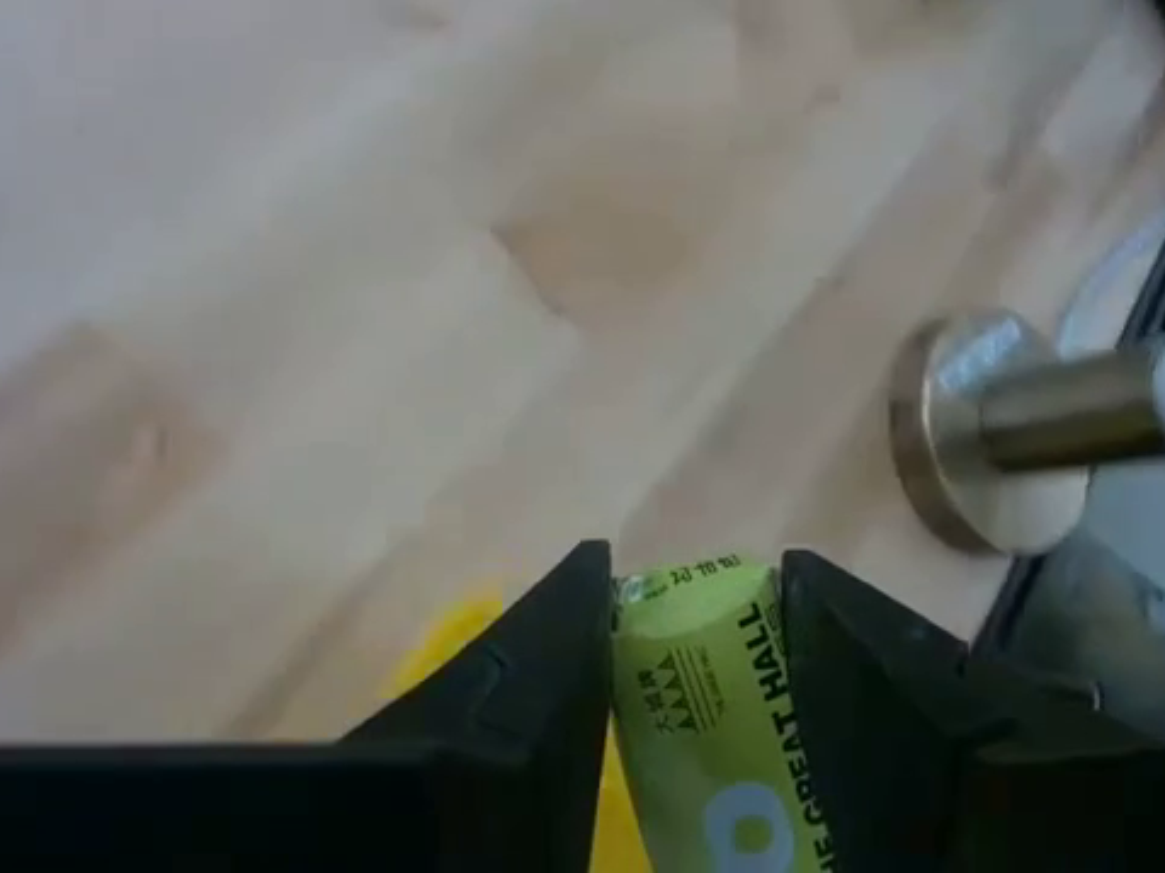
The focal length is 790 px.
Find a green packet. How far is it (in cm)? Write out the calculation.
Position in the image: (690, 685)
Endpoints: (620, 745), (793, 710)
Span in pixels = sqrt((793 - 620)^2 + (745 - 710)^2) = 177 px
Actual span ≈ 2.1 cm
Depth = focal length * actual span / span in pixels = 790 * 2.1 / 177 = 9.4 cm
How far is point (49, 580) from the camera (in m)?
0.169
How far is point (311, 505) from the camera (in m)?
0.198
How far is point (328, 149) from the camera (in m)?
0.213
